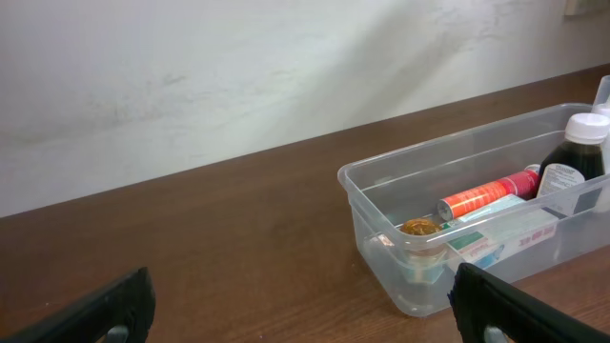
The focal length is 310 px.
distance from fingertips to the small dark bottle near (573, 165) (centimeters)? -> 34.8 centimeters.
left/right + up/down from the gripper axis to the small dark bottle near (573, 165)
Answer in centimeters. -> Right: 27.1 centimeters, then down: 5.7 centimeters.
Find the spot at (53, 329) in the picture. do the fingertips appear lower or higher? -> Higher.
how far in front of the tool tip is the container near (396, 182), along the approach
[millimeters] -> 243 millimeters.
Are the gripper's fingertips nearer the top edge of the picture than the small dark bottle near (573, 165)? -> No.
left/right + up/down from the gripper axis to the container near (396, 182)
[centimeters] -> Right: 10.5 centimeters, then down: 9.4 centimeters.
